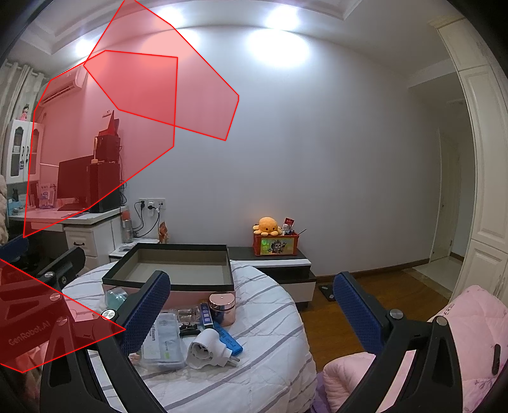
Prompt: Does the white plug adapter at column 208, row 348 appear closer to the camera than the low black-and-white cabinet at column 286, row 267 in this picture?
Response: yes

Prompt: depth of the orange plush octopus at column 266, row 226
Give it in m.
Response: roughly 1.43 m

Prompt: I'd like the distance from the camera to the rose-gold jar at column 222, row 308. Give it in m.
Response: roughly 0.30 m

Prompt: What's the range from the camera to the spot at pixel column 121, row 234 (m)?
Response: roughly 1.34 m

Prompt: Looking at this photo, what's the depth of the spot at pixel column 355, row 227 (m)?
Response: roughly 1.75 m

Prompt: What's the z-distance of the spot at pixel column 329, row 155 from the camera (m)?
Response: roughly 1.59 m

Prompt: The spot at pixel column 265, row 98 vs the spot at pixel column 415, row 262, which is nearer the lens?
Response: the spot at pixel column 265, row 98

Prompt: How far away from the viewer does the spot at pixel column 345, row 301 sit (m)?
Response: roughly 0.09 m

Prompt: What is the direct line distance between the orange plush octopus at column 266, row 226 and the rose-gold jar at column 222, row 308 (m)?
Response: roughly 1.14 m

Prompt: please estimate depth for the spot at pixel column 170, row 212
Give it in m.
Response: roughly 1.52 m

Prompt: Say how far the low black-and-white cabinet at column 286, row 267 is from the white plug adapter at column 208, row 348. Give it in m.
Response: roughly 1.16 m

